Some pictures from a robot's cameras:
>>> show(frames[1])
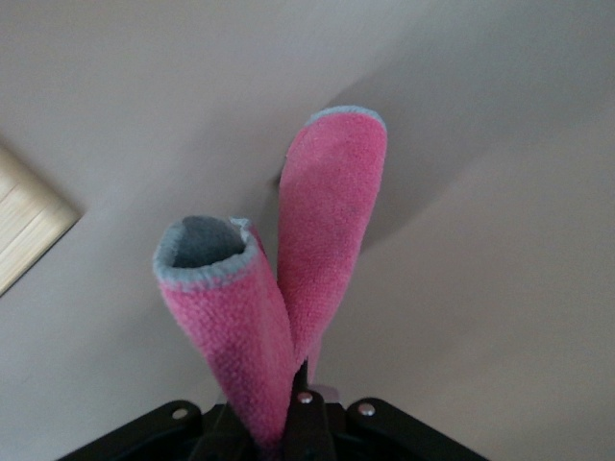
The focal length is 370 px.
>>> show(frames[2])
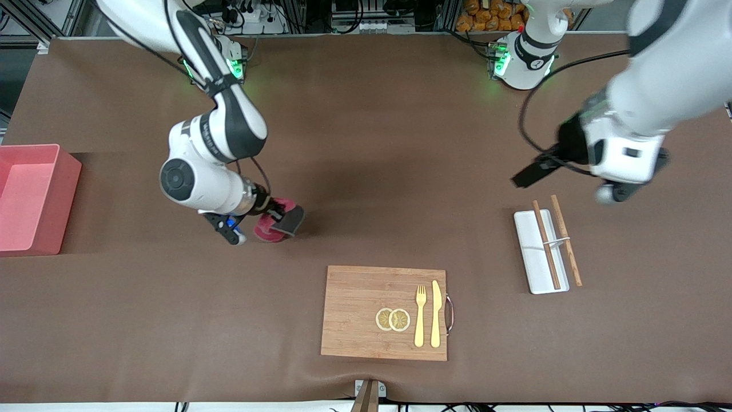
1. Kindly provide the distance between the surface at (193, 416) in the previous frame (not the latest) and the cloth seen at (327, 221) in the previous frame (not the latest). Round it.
approx. 9 cm
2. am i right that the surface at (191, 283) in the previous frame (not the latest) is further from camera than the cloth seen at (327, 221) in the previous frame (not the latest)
nope
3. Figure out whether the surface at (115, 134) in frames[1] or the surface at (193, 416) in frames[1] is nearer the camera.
the surface at (193, 416) in frames[1]
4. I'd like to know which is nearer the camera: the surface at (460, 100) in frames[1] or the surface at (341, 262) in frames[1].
the surface at (341, 262) in frames[1]
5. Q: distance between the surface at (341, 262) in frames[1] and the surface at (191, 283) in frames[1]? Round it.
approx. 8 cm
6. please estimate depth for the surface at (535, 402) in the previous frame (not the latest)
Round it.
approx. 33 cm
